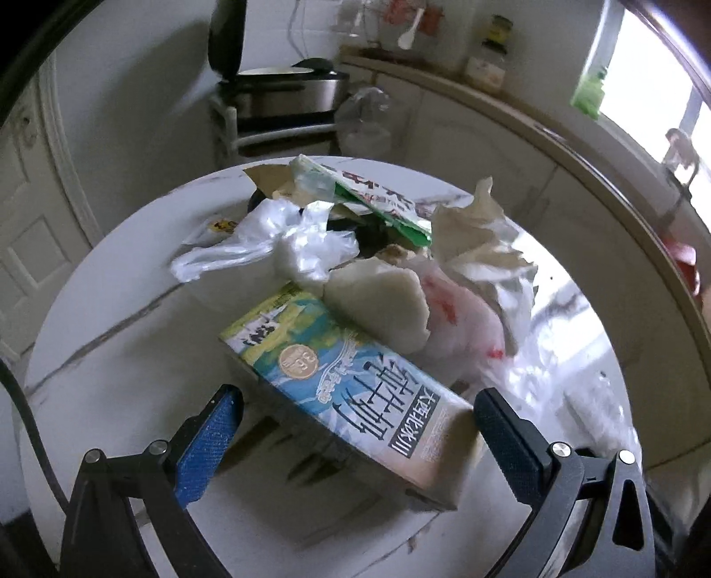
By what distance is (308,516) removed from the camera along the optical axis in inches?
5.62

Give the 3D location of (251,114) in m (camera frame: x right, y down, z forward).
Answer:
(-0.275, -0.519, 0.606)

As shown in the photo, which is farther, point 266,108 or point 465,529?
point 266,108

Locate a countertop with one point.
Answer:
(510,116)

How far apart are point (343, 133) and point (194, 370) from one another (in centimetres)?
81.8

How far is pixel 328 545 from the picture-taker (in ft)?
0.435

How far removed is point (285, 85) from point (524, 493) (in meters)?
0.842

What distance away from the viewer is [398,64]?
761mm

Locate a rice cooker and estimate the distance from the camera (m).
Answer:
(284,89), 0.572 m

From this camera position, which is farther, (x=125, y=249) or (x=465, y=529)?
(x=125, y=249)

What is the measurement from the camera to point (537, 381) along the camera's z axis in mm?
224

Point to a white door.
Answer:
(35, 240)

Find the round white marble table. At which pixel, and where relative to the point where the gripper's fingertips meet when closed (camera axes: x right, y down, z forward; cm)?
(116,382), offset (-19.0, 2.5, 3.4)

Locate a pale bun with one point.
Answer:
[378,303]

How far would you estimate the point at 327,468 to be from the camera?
0.537 feet

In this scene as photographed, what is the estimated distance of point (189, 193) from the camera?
0.308 meters

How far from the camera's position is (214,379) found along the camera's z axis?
0.609ft

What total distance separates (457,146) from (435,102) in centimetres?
15.5

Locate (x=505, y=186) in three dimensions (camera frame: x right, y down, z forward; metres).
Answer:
(0.387, -0.307, 0.608)

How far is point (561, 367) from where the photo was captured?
0.240 meters

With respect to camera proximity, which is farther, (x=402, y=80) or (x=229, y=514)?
(x=402, y=80)

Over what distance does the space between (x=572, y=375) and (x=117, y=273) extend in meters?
0.496
